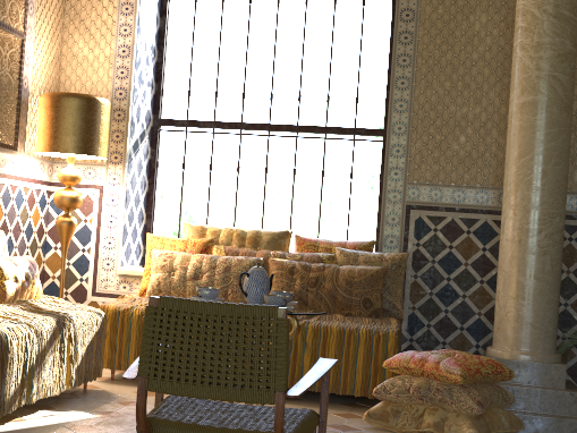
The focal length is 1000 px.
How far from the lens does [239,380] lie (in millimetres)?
4232

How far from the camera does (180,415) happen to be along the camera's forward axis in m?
4.59

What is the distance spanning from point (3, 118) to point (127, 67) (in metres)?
1.69

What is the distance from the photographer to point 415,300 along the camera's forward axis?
10525 millimetres

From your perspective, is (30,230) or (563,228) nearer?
(563,228)

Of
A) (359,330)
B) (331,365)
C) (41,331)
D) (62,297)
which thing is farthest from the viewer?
(62,297)

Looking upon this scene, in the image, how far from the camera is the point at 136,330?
953 cm

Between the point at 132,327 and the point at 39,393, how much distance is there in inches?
82.5

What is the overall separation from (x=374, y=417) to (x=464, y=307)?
2541 mm

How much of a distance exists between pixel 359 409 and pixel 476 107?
3.41 m

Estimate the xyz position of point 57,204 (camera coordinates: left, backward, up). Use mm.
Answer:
(2374, -10147, 122)

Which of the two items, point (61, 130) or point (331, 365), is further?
point (61, 130)

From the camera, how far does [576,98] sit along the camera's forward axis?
10.4 m

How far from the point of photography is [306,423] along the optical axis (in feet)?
15.4

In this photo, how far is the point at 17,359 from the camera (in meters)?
7.06

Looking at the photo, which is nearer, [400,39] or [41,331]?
[41,331]

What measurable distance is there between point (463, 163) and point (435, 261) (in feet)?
3.40

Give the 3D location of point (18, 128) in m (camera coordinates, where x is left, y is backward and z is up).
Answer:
(2.75, -10.03, 0.90)

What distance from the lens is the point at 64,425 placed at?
7270mm

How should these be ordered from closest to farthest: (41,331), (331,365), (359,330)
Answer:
(331,365)
(41,331)
(359,330)

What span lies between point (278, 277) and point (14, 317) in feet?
10.6

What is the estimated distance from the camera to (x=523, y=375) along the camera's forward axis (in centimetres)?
939

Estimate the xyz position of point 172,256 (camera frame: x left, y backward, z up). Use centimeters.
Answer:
(118, -1016, -41)
